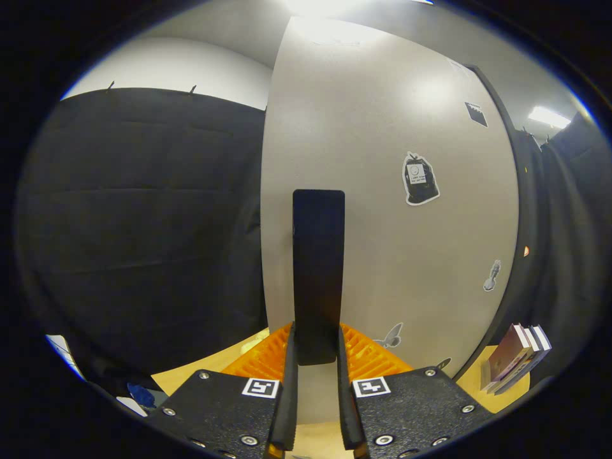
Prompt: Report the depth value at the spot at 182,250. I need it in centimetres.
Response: 82.5 cm

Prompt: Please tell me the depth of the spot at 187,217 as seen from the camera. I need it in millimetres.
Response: 857 mm

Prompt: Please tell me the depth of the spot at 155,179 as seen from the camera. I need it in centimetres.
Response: 72.6 cm

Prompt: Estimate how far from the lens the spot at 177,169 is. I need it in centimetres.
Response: 81.1 cm

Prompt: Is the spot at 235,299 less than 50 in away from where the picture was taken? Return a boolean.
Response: true

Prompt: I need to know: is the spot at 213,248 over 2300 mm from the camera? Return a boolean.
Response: false

